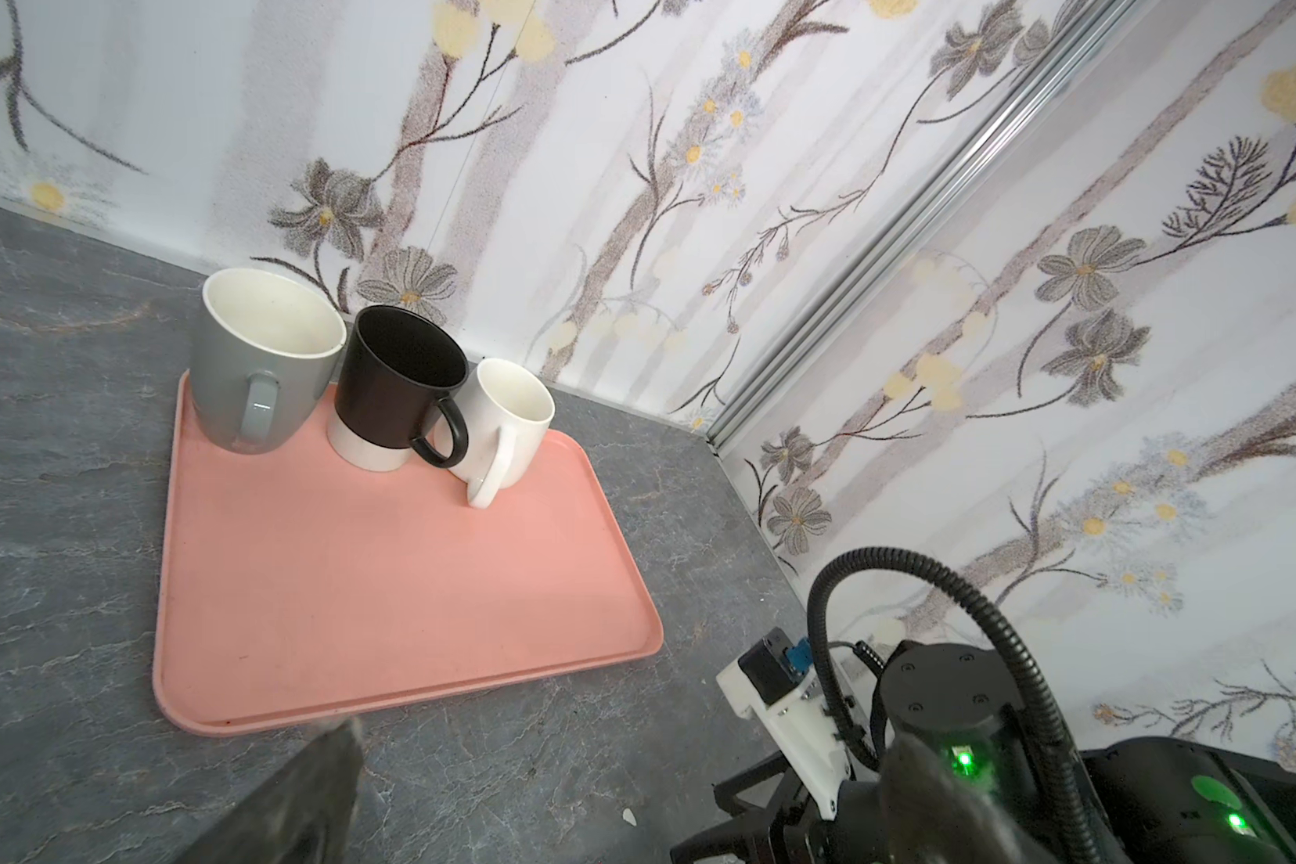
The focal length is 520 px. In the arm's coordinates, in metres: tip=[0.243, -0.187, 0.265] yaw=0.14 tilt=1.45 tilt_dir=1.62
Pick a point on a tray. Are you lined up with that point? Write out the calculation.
Tray: at (352, 593)
Spot straight below the gripper: below the picture
Offset right in the picture: about -0.034 m
Offset up in the picture: about 0.196 m
Picture right, in the arm's axes = (cos(yaw), sin(yaw)) = (cos(0.14), sin(0.14)) = (0.990, 0.140)
Picture up, in the arm's axes = (-sin(yaw), cos(yaw)) = (-0.140, 0.990)
Move = offset right * picture right + offset up * picture up = -0.034 * (0.990, 0.140) + 0.196 * (-0.140, 0.990) = (-0.061, 0.189) m
Target = tip + move = (0.243, -0.187) + (-0.061, 0.189) = (0.182, 0.002) m
Distance to move = sqrt((-0.061)^2 + 0.189^2) = 0.199 m
Lined up (within 0.02 m)? 0.199 >= 0.02, so no
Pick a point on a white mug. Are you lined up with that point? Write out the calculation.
White mug: at (509, 444)
Spot straight below the gripper: below the picture
Offset right in the picture: about 0.021 m
Offset up in the picture: about 0.324 m
Picture right, in the arm's axes = (cos(yaw), sin(yaw)) = (cos(0.14), sin(0.14)) = (0.990, 0.140)
Picture up, in the arm's axes = (-sin(yaw), cos(yaw)) = (-0.140, 0.990)
Move = offset right * picture right + offset up * picture up = 0.021 * (0.990, 0.140) + 0.324 * (-0.140, 0.990) = (-0.025, 0.324) m
Target = tip + move = (0.243, -0.187) + (-0.025, 0.324) = (0.218, 0.137) m
Distance to move = sqrt((-0.025)^2 + 0.324^2) = 0.325 m
Lined up (within 0.02 m)? 0.325 >= 0.02, so no
